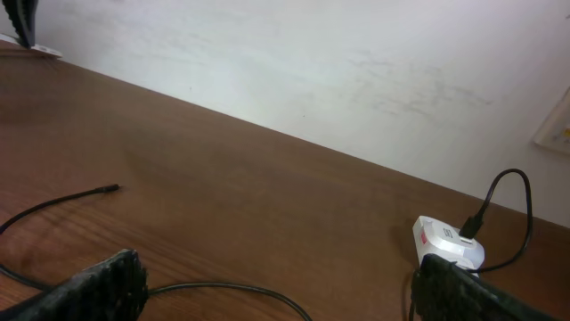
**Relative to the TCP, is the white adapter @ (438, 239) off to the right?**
yep

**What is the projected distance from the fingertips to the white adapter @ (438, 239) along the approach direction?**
7.7 in

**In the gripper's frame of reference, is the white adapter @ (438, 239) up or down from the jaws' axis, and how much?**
down: 6.0 in

